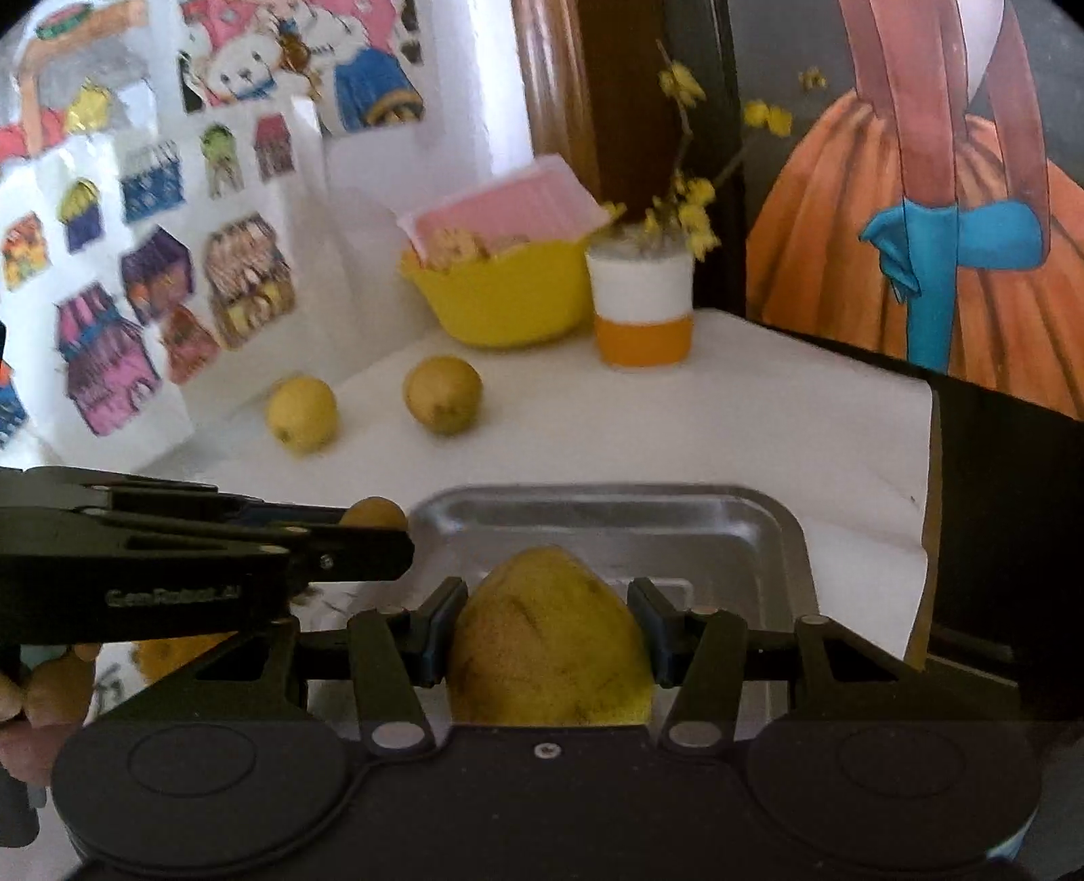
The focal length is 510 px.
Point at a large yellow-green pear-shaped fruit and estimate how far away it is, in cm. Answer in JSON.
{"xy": [547, 646], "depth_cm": 9.8}
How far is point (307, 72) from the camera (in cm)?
31.0
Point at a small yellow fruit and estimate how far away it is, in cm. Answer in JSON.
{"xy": [303, 411], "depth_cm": 33.6}
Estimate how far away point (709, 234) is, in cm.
26.6
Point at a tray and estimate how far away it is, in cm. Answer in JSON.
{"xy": [728, 549], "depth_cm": 22.7}
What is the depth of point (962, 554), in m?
0.603
